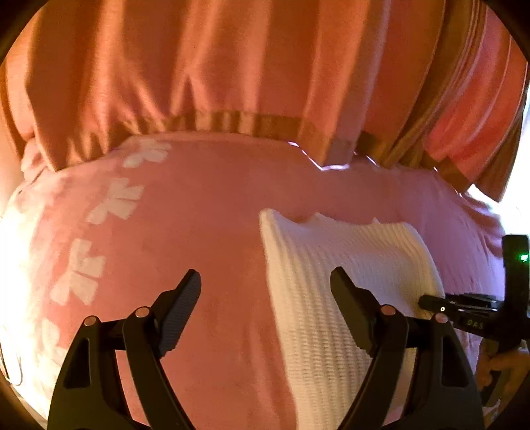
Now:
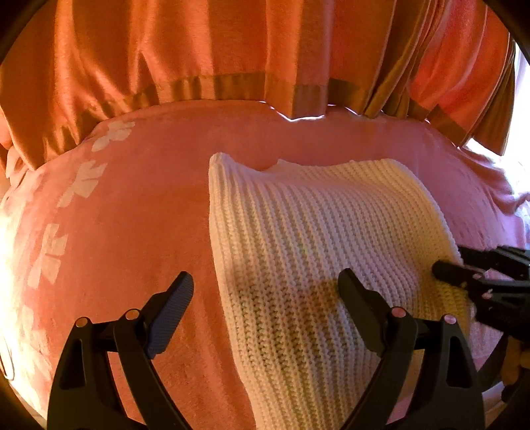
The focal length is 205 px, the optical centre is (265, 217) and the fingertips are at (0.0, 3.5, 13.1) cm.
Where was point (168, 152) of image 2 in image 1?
[212, 188]
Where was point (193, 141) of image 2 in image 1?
[236, 179]
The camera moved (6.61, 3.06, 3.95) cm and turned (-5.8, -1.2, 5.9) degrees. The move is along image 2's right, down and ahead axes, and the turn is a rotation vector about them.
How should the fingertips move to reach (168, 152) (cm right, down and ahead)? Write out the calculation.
In image 1: (212, 188)
Lens distortion: too large to triangulate
Estimated depth: about 28.9 cm
Right of the camera: about -15.4 cm
Down from the camera: about -10.3 cm
Offset = (right, down, depth) - fingertips = (-15.4, -10.3, 28.9) - (0.0, 3.5, 13.1) = (-15.4, -13.8, 15.8) cm
Between the fingers? no
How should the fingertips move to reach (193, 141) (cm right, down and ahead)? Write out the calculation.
In image 1: (236, 179)
Lens distortion: too large to triangulate
Estimated depth: about 30.7 cm
Right of the camera: about -11.7 cm
Down from the camera: about -12.7 cm
Offset = (right, down, depth) - fingertips = (-11.7, -12.7, 30.7) - (0.0, 3.5, 13.1) = (-11.7, -16.2, 17.6) cm
Between the fingers? no
